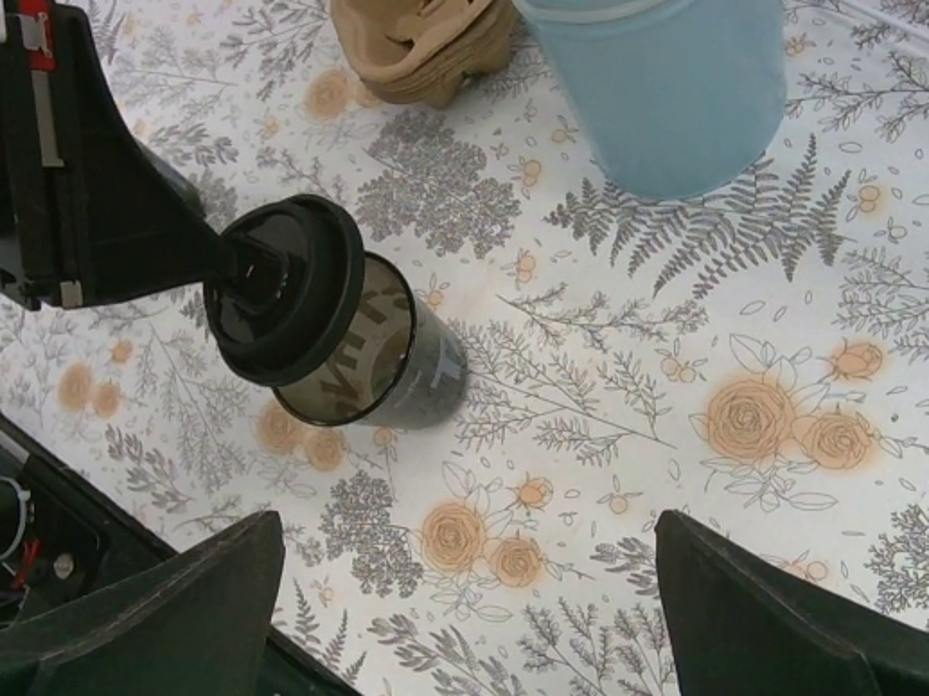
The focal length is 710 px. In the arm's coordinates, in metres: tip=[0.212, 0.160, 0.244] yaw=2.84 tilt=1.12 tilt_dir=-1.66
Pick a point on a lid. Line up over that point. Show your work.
Lid: at (283, 313)
Where the gripper would land: (663, 560)
Error right in the image ≈ -0.129 m
Error up in the image ≈ 0.101 m
Image right, in the arm's axes = (cos(yaw), sin(yaw)) = (cos(2.84), sin(2.84)) = (-0.955, 0.297)
Image up, in the arm's axes = (-sin(yaw), cos(yaw)) = (-0.297, -0.955)
Move = error right × image right + error up × image up = -0.129 × (-0.955, 0.297) + 0.101 × (-0.297, -0.955) = (0.093, -0.135) m
Goal = tip + move = (0.212, 0.160) + (0.093, -0.135) = (0.305, 0.025) m
Distance to move = √(0.093² + (-0.135)²) = 0.164 m
Lined up to begin with (within 0.02 m)? 0.164 ≥ 0.02, so no
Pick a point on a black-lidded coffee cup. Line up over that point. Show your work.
Black-lidded coffee cup: at (318, 321)
Where the gripper would land: (663, 560)
Error right in the image ≈ -0.113 m
Error up in the image ≈ 0.097 m
Image right, in the arm's axes = (cos(yaw), sin(yaw)) = (cos(2.84), sin(2.84)) = (-0.955, 0.297)
Image up, in the arm's axes = (-sin(yaw), cos(yaw)) = (-0.297, -0.955)
Move = error right × image right + error up × image up = -0.113 × (-0.955, 0.297) + 0.097 × (-0.297, -0.955) = (0.079, -0.126) m
Goal = tip + move = (0.212, 0.160) + (0.079, -0.126) = (0.291, 0.034) m
Distance to move = √(0.079² + (-0.126)²) = 0.149 m
Lined up to begin with (within 0.02 m)? 0.149 ≥ 0.02, so no
